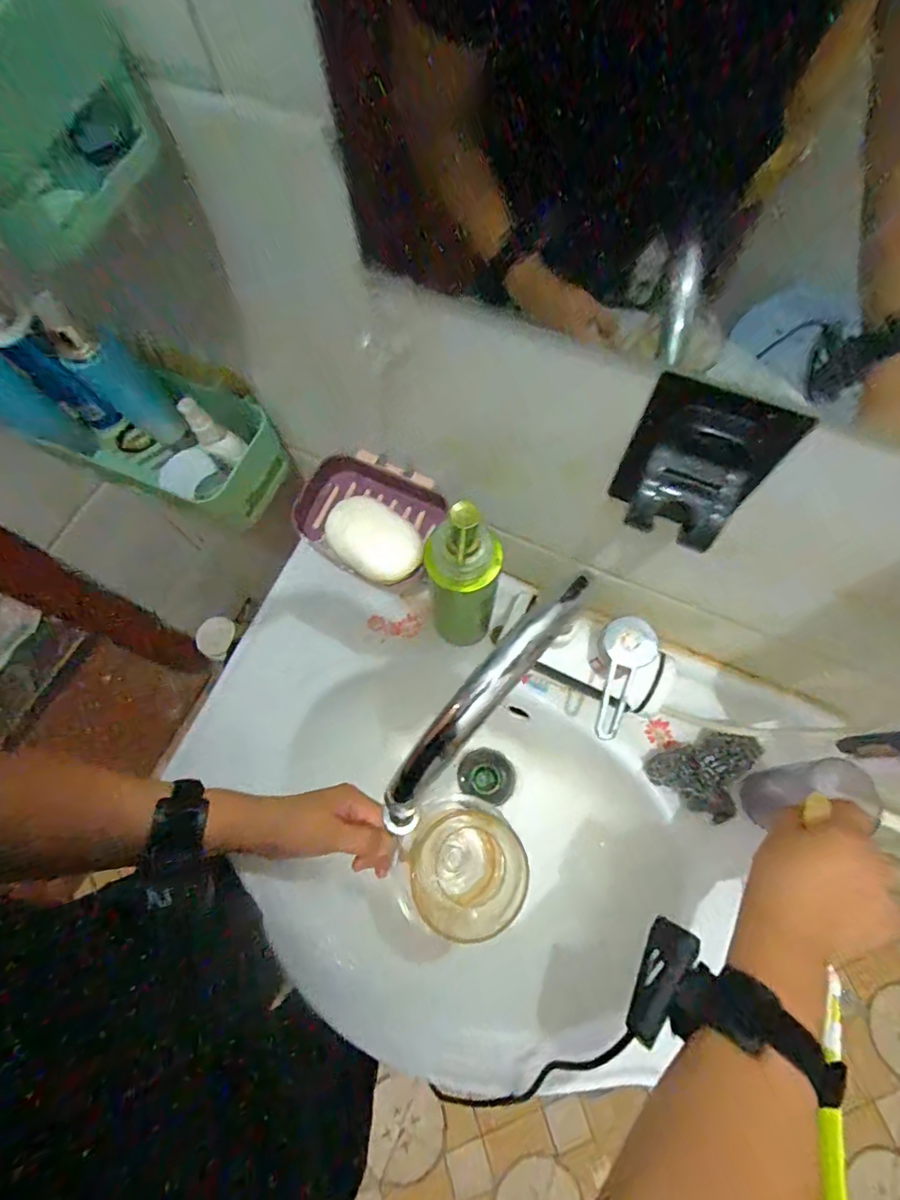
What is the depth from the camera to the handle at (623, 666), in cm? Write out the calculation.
Edges: (617, 618), (611, 740)
True span parallel to the image plane ≈ 9.6 cm
Span in the image = sqrt((617 - 611)^2 + (740 - 618)^2) = 122 px
Focal length ≈ 510 px
Distance from the camera = focal length * true span / span in the image = 510 * 9.6 / 122 = 40.1 cm
